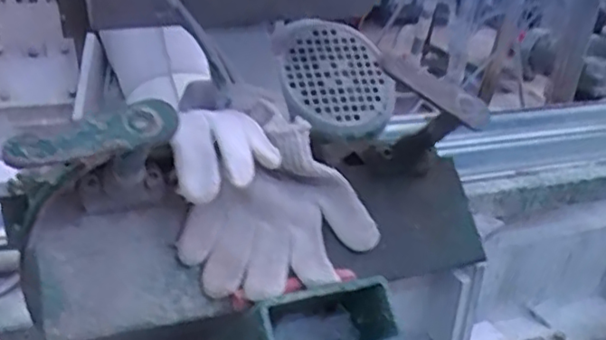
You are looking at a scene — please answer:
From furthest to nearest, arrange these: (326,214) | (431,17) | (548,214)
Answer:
(431,17) > (548,214) > (326,214)

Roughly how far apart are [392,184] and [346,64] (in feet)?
0.500

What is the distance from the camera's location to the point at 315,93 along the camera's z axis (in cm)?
62.2

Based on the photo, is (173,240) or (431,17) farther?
(431,17)

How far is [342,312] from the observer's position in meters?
0.519

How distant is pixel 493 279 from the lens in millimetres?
1328

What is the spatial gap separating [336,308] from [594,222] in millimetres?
1097

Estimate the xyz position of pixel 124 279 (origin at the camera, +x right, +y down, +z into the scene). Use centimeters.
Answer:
(-12.3, 7.6, 43.8)

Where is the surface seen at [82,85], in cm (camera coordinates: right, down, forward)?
(-43.9, -16.8, 126.3)

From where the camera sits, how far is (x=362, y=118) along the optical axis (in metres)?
0.635

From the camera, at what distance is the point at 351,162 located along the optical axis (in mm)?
539

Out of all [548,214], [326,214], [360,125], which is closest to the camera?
[326,214]

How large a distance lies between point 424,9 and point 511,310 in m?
1.634

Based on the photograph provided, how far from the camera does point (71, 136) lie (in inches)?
13.72

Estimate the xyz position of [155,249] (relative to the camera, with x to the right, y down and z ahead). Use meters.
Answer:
(-0.105, 0.056, 0.452)

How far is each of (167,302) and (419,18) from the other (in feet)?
8.358

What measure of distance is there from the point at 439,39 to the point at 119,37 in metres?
1.764

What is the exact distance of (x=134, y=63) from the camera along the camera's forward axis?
121.8 centimetres

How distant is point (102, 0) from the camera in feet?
1.588

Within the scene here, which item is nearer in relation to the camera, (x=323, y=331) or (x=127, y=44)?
(x=323, y=331)

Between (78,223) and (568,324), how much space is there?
4.251 feet

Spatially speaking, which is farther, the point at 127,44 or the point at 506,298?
the point at 506,298

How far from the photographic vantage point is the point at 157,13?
1.632ft
